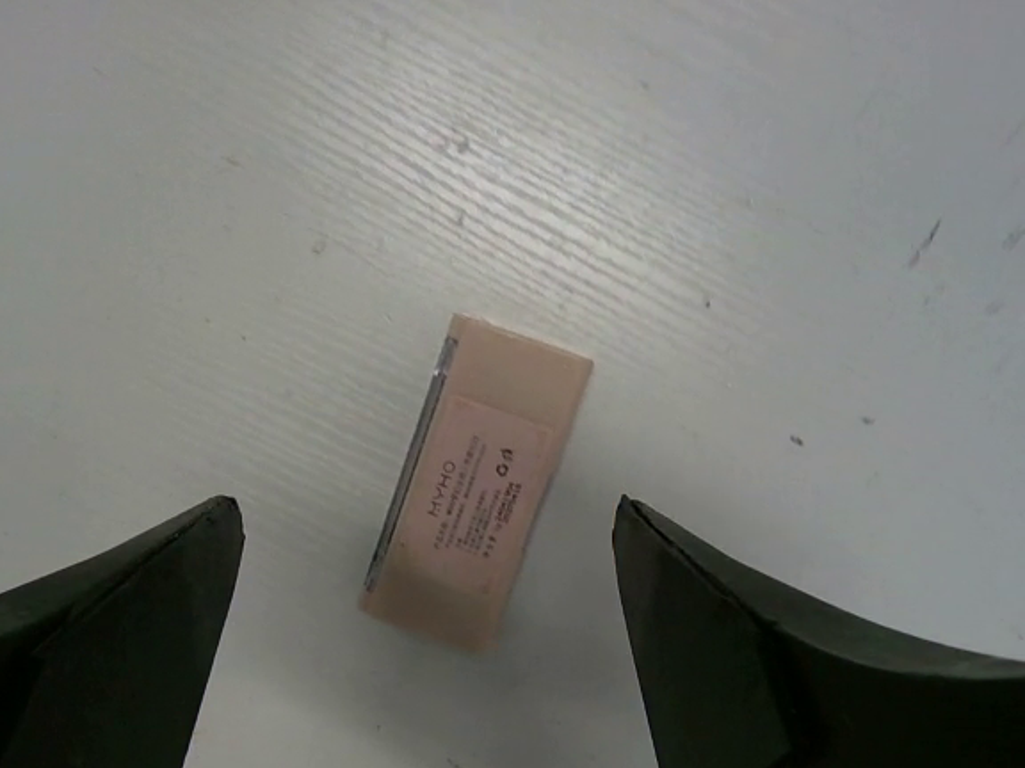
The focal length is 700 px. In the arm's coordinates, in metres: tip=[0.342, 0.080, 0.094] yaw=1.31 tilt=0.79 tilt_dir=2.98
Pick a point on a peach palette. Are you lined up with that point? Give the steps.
Peach palette: at (477, 477)
Where the gripper would land if lowered straight down: (461, 464)
Error right in the image ≈ 0.005 m
Error up in the image ≈ -0.004 m
Image right, in the arm's axes = (cos(yaw), sin(yaw)) = (cos(1.31), sin(1.31)) = (0.258, 0.966)
Image up, in the arm's axes = (-sin(yaw), cos(yaw)) = (-0.966, 0.258)
Move = error right * image right + error up * image up = 0.005 * (0.258, 0.966) + (-0.004) * (-0.966, 0.258) = (0.005, 0.004) m
New position = tip + move = (0.342, 0.080) + (0.005, 0.004) = (0.347, 0.084) m
Distance to move = sqrt(0.005^2 + 0.004^2) = 0.006 m
Lined up (within 0.02 m)? 0.006 < 0.02, so yes
